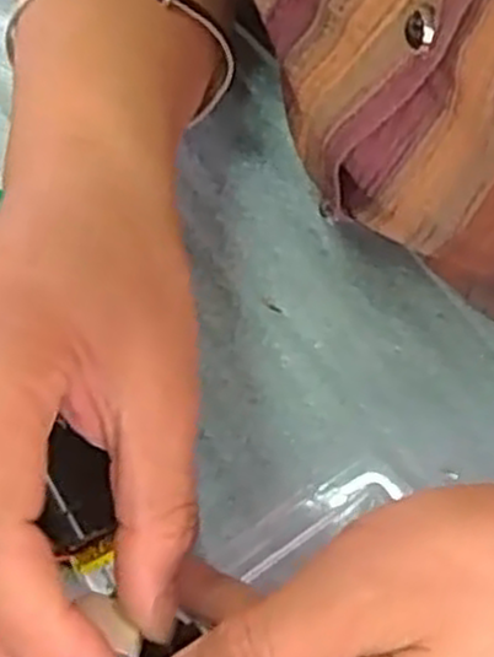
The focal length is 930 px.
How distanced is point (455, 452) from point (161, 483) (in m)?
0.14

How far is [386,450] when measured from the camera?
1.091ft

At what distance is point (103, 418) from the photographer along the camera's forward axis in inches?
9.03

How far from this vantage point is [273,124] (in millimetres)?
373

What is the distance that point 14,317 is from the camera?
21.2cm

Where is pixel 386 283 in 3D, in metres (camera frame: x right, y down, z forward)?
(0.053, -0.017, 0.353)

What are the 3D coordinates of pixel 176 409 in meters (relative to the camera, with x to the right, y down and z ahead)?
(-0.017, 0.021, 0.236)

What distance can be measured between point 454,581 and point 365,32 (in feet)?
0.49

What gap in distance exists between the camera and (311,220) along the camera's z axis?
1.189 ft

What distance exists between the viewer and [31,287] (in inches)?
8.58

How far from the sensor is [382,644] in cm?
19.0

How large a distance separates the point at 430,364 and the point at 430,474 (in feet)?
0.14

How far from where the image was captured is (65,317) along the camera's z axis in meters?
0.22

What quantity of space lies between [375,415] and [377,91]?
0.12 meters

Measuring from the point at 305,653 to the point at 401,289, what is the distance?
18.3 cm

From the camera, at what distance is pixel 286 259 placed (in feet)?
1.18

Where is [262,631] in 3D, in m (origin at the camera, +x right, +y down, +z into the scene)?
(0.003, 0.068, 0.202)
